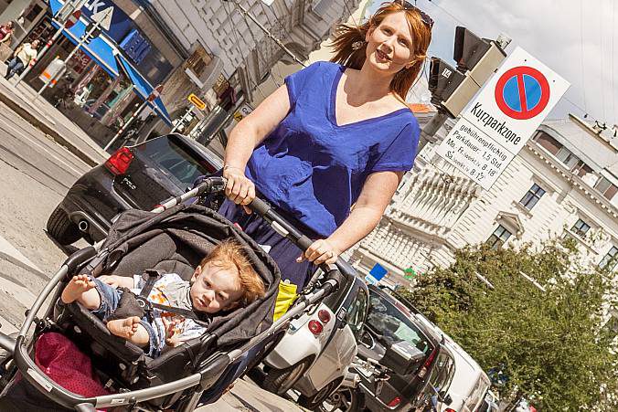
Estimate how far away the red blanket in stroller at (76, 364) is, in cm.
424.2
